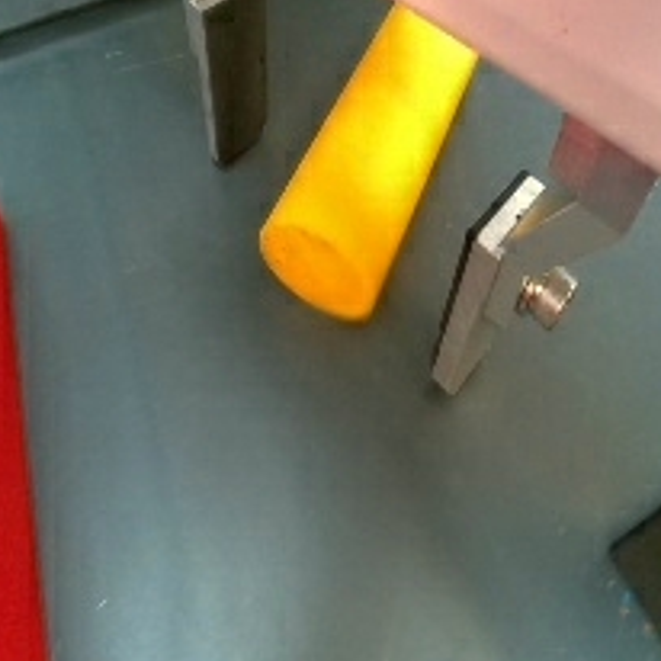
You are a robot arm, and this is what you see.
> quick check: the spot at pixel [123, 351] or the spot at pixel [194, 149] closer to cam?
spot at pixel [123, 351]
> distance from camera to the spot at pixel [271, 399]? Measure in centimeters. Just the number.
13.1
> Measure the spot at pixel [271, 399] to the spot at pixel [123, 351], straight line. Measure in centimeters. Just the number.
4.3
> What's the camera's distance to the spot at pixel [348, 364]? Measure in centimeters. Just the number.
13.7
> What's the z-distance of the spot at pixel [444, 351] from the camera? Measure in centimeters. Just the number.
11.9
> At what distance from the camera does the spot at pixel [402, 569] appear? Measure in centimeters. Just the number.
11.5
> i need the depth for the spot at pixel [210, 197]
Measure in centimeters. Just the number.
16.1
